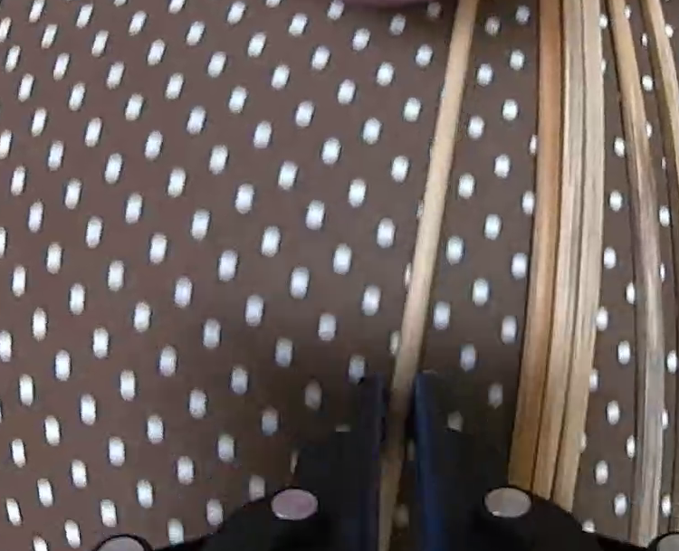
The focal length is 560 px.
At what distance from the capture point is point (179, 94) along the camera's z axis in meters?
0.136

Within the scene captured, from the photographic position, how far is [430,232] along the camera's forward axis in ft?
0.440

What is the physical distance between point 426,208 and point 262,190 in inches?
1.61

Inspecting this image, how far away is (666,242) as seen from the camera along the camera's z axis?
14.2 cm

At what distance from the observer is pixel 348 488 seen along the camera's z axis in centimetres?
8.5

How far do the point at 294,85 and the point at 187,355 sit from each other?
7.3cm

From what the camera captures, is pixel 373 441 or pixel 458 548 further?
pixel 373 441

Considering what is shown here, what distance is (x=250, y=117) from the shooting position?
0.448 feet

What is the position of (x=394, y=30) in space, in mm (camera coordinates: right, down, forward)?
(14, -67, 142)

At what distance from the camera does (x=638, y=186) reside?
14.1 cm

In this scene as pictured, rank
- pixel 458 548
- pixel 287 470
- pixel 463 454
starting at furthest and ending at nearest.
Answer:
1. pixel 287 470
2. pixel 463 454
3. pixel 458 548

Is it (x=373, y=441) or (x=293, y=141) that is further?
(x=293, y=141)

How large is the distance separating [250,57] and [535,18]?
0.276ft

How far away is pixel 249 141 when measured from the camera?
0.136 meters

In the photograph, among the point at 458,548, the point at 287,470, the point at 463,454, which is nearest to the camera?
the point at 458,548

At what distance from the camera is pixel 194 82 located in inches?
5.38

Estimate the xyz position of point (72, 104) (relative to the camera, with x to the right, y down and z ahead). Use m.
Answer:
(-0.074, -0.046, 0.135)

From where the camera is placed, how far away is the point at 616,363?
0.450ft

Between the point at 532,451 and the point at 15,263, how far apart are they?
141mm

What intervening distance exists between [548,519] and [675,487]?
0.095 metres

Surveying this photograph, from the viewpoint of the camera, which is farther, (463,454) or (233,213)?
(233,213)

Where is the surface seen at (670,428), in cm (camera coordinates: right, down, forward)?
(9.4, 4.5, 13.5)

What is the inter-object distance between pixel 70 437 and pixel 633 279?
156mm
